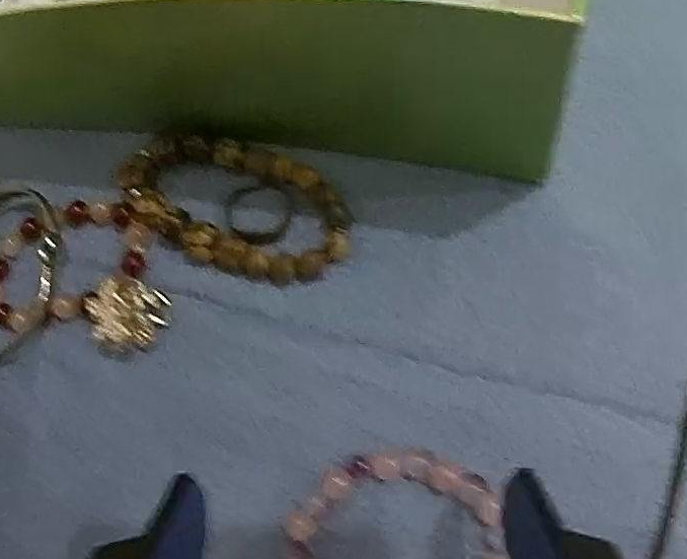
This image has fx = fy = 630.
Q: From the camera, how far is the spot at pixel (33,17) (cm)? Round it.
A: 14 cm
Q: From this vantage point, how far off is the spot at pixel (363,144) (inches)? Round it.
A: 7 in
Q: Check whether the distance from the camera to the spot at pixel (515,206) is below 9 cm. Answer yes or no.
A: no
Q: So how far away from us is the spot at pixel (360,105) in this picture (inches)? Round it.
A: 6 in
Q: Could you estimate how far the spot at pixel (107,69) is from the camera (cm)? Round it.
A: 16 cm
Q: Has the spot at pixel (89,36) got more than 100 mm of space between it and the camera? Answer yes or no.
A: yes
